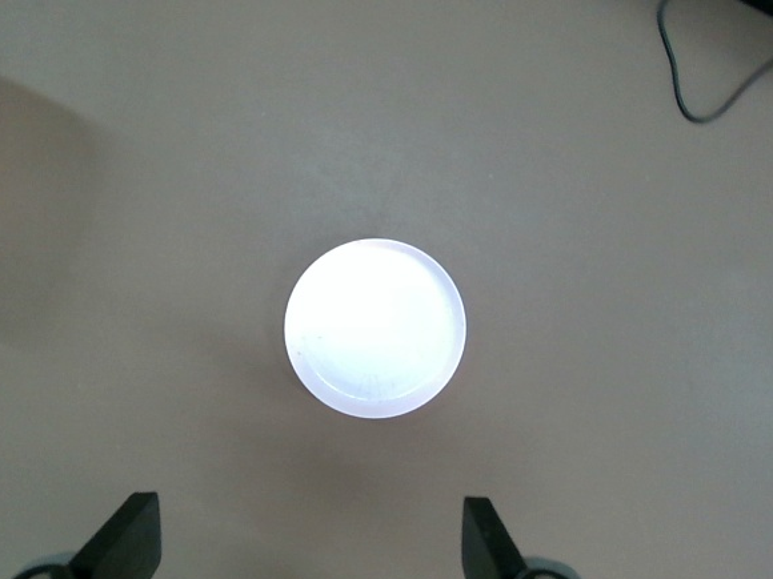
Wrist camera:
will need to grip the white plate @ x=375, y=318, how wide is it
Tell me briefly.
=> About 7 inches, judging by the image.
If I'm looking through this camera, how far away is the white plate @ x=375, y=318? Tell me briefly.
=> Estimated at 21 inches.
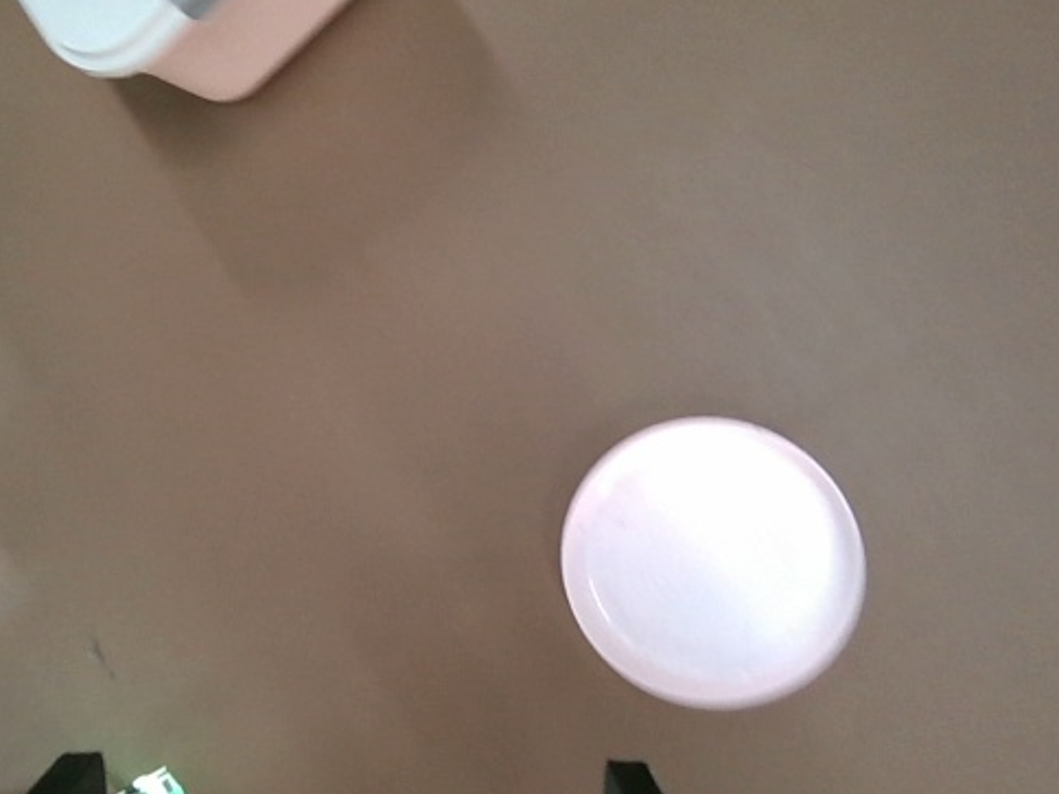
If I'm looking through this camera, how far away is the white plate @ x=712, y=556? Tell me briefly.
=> Estimated at 22 inches.
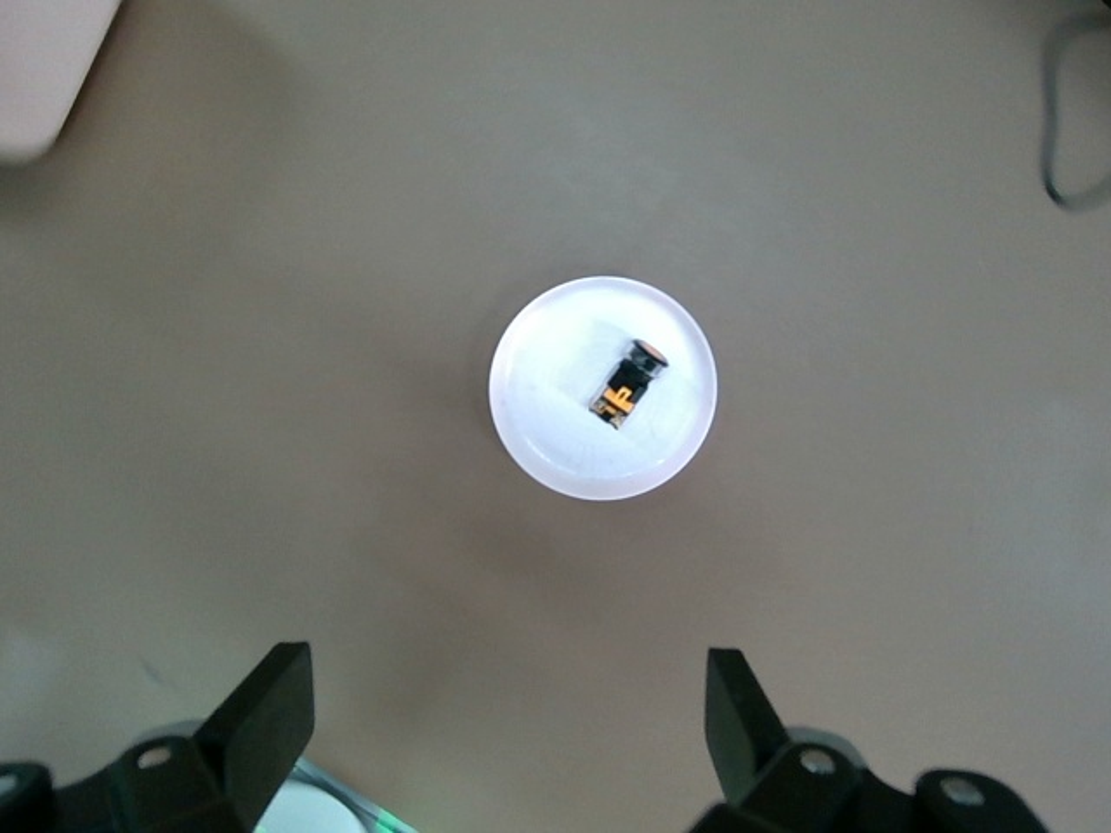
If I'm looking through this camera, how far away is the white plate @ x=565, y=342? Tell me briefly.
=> Estimated at 22 inches.
